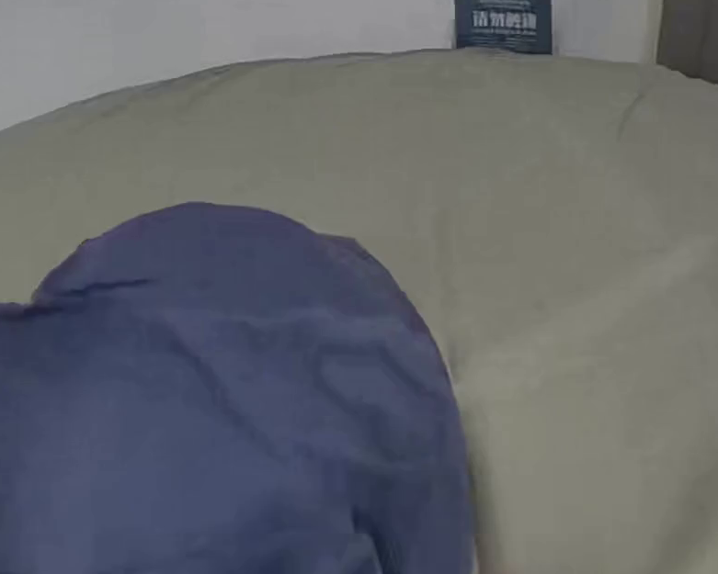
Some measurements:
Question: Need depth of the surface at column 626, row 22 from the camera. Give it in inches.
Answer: 33.6

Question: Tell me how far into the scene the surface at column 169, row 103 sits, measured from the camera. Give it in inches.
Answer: 27.1

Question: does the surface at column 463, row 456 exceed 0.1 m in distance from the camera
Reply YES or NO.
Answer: YES

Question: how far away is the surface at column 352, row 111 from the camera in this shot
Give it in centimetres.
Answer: 54.4

